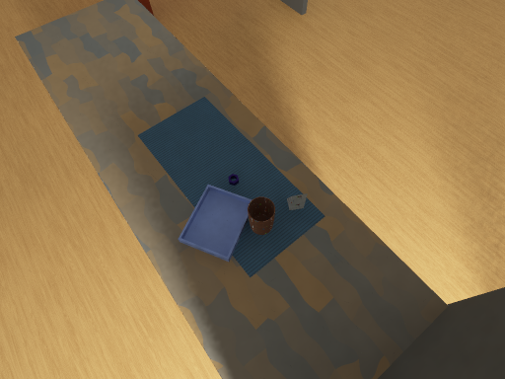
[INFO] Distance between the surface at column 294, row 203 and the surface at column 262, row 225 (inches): 5
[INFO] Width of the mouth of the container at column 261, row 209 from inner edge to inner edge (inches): 3
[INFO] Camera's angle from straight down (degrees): 29
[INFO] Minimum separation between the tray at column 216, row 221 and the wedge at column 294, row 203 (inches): 4
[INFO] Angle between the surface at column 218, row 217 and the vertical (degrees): 90
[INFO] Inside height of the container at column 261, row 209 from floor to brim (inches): 4
